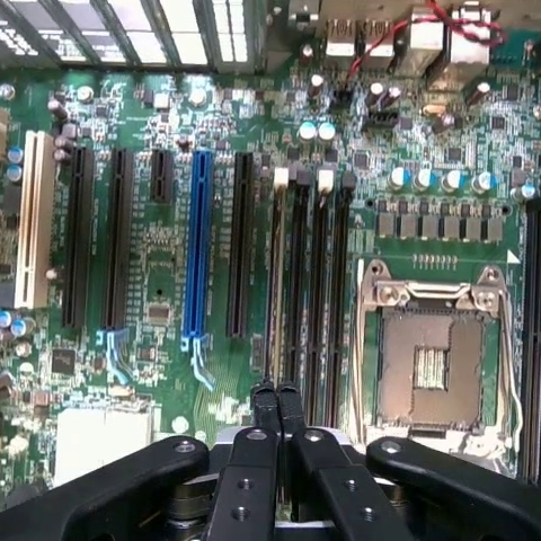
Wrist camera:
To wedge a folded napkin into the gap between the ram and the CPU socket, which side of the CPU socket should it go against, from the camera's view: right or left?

Left

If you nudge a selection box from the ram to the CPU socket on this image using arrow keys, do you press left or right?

Right

